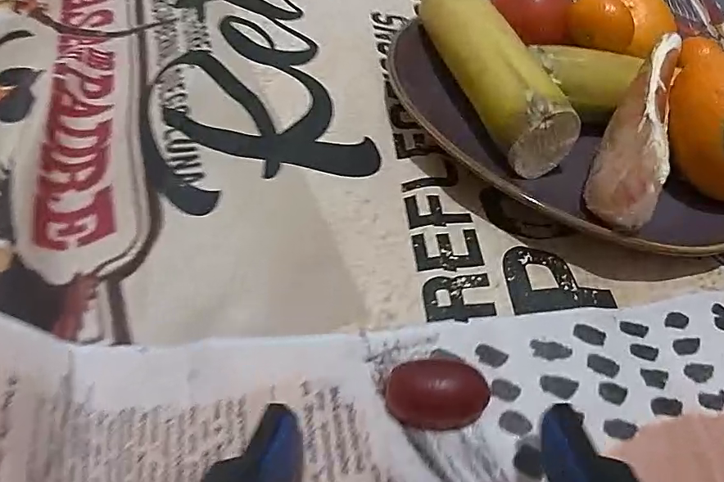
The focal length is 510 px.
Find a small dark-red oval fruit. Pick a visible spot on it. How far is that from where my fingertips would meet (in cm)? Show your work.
Where the fingertips would meet: at (421, 416), depth ≈ 13.1 cm
Small dark-red oval fruit: at (427, 394), depth ≈ 13.3 cm
Ahead = object depth - fingertip depth = 13.3 - 13.1 = 0.2 cm
Right of the fingertips ≈ 0.2 cm
Down from the fingertips ≈ -0.5 cm
Total distance = √(ahead² + right² + down²) = √(0.2² + 0.2² + (-0.5)²) = 0.6 cm
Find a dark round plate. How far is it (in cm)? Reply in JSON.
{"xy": [691, 225], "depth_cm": 18.9}
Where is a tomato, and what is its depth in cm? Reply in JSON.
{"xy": [532, 3], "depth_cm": 22.3}
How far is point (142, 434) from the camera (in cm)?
12.6
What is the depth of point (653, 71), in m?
0.172
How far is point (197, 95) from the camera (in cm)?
19.9
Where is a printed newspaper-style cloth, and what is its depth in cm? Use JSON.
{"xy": [164, 140], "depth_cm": 18.3}
